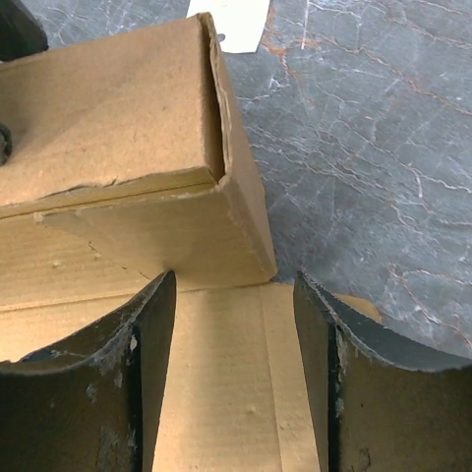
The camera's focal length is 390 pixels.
> What are the coordinates, in inches, of the small white card in a camera-centered frame with axes x right, y down, z forward?
(0.0, -4.6, 8.2)
